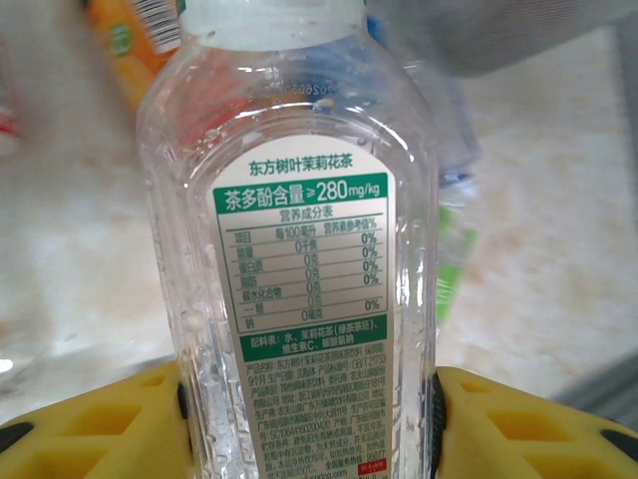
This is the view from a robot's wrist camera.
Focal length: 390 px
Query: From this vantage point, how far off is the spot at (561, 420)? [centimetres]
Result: approximately 6.8 centimetres
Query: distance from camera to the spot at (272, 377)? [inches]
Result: approximately 2.7 inches
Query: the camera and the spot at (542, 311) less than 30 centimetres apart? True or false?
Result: false
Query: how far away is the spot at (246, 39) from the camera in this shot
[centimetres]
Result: approximately 7.3 centimetres
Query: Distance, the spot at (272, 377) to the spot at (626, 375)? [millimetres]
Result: approximately 605 millimetres
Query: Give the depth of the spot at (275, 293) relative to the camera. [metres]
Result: approximately 0.066 metres
